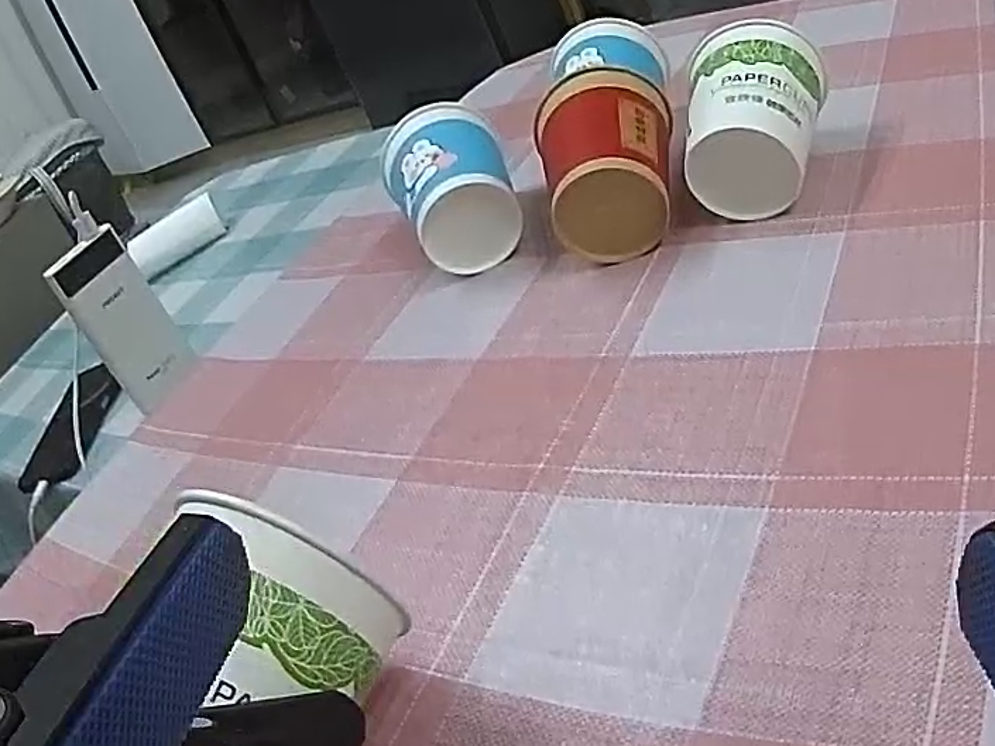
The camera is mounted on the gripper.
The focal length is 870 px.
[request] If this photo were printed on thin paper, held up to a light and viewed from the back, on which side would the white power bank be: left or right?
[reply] Right.
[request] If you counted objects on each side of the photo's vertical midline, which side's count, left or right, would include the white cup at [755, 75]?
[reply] Right.
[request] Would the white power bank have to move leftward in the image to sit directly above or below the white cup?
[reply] No.
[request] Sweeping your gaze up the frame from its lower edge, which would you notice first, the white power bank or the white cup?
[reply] The white power bank.
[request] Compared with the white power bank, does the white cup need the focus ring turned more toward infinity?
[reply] No.
